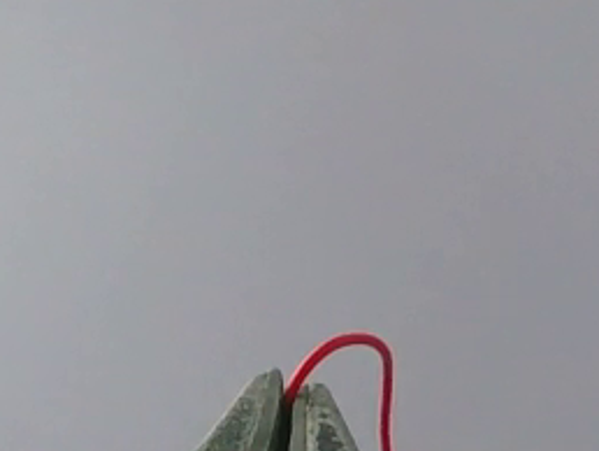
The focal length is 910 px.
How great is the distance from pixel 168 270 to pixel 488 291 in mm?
221

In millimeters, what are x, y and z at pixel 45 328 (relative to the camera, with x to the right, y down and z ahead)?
(-180, 74, 647)

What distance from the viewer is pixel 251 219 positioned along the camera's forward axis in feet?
2.082

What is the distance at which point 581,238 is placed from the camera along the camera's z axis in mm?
603

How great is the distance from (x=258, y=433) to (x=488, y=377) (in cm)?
51.0

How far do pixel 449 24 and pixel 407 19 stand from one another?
1.13 inches

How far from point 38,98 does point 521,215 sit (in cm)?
35.0

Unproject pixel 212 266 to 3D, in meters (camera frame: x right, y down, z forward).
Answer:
(-0.060, 0.029, 0.635)

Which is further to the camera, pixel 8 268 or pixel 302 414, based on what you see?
pixel 8 268

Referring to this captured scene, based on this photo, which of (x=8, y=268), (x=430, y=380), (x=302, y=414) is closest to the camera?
(x=302, y=414)

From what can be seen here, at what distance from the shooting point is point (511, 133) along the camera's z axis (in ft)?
2.022

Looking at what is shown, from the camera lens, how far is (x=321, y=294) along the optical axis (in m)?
0.623

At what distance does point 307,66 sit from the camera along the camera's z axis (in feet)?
2.100

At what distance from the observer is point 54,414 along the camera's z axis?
63.9 centimetres

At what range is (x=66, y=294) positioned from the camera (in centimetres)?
64.7

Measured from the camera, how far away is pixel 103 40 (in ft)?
2.171

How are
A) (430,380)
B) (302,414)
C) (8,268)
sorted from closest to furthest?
(302,414) < (430,380) < (8,268)

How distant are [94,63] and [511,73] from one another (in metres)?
0.293

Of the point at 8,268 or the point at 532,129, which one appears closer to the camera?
the point at 532,129

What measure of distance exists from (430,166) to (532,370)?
154 millimetres

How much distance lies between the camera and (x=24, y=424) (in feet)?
2.105

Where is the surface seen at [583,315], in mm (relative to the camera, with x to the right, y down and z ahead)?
(190, 60, 598)

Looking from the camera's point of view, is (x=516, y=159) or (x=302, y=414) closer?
(x=302, y=414)
